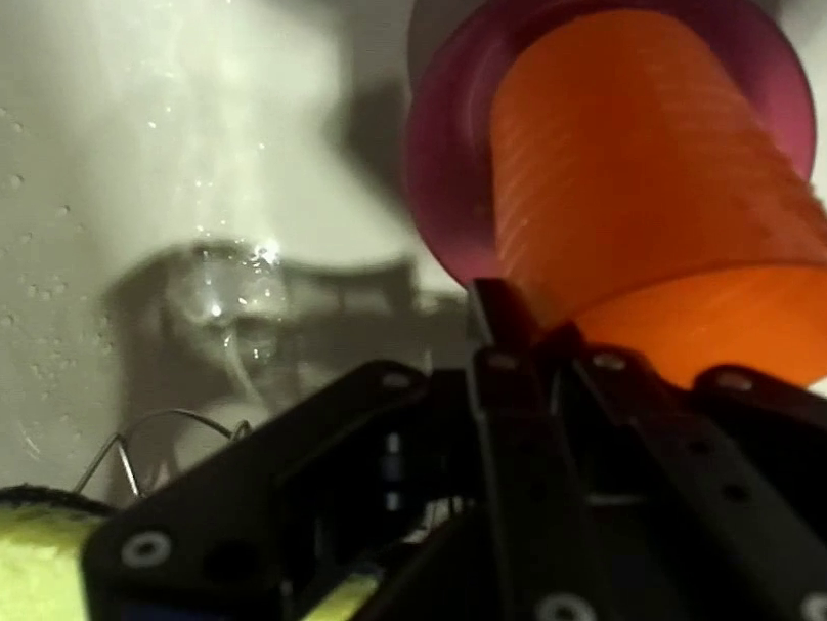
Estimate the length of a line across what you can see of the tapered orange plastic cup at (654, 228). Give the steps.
Physical size ≈ 6.1 cm
Endpoints: (535, 315), (772, 143)
Size in pixels = √((772 − 535)² + (315 − 143)²) = 293 px
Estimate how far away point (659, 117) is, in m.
0.159
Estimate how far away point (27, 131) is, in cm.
25.6
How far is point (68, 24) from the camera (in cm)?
26.2
